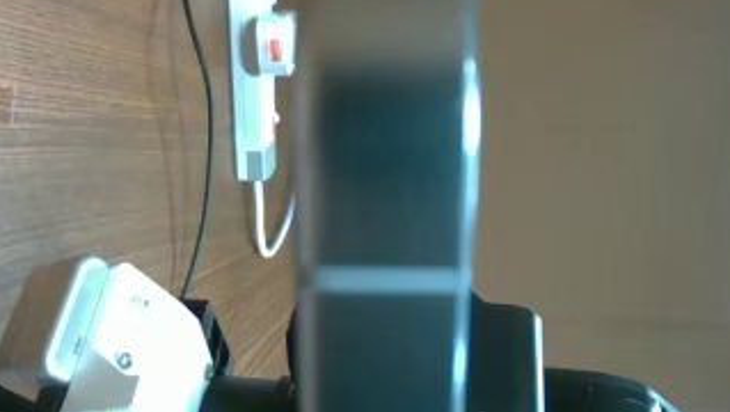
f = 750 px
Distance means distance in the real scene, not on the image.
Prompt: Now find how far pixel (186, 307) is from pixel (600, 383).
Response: about 6.3 in

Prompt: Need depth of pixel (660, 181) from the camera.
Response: about 40.1 in

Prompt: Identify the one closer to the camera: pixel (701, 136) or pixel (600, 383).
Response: pixel (600, 383)

